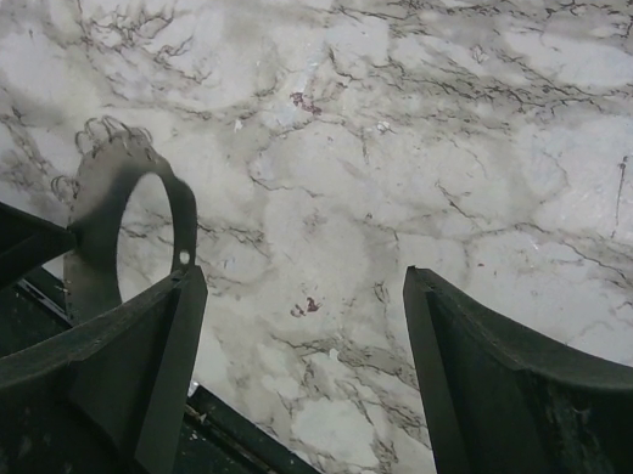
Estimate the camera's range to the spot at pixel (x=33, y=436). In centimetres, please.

6.5 cm.

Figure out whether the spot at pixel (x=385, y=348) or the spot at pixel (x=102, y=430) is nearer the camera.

The spot at pixel (x=102, y=430).

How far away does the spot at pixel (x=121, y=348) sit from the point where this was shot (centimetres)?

9.2 cm.

